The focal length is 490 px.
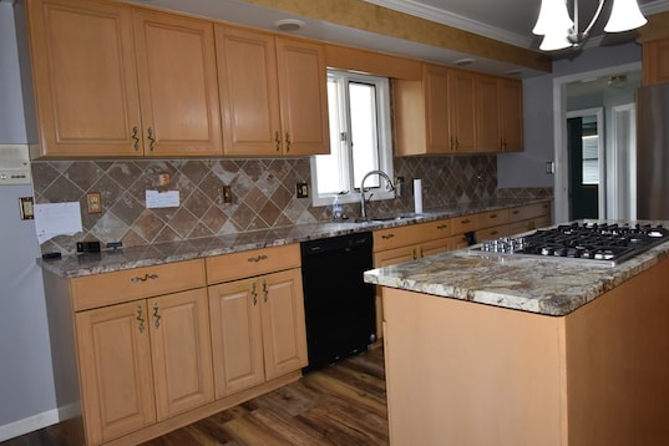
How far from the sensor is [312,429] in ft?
7.65

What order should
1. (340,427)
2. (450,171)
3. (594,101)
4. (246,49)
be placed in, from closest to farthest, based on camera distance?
(340,427) → (246,49) → (450,171) → (594,101)

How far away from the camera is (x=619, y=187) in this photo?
648cm

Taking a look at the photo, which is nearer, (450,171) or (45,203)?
(45,203)

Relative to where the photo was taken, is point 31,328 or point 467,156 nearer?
point 31,328

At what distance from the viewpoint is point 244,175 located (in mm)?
3240

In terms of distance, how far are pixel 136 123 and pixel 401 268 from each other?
1608 mm

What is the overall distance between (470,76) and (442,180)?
99 centimetres

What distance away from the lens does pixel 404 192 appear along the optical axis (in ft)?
14.3

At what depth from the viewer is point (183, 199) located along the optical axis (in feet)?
9.71

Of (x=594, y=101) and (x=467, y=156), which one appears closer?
(x=467, y=156)

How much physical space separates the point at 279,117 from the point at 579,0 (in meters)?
2.45

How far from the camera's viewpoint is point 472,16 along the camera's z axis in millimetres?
3794

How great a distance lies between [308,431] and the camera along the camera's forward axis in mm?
2312

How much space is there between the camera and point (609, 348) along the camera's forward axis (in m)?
1.46

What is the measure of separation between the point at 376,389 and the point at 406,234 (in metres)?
1.18

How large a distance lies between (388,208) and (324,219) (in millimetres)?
745

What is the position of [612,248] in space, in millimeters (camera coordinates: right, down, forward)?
(1013, 93, 1764)

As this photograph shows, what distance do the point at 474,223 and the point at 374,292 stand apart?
1.26 m

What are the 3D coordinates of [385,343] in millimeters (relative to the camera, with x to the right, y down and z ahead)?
(183, 430, 1734)

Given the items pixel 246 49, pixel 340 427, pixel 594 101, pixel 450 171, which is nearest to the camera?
pixel 340 427

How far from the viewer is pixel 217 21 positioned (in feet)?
9.03

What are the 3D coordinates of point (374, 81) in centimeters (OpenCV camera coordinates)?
(34, -120, 411)
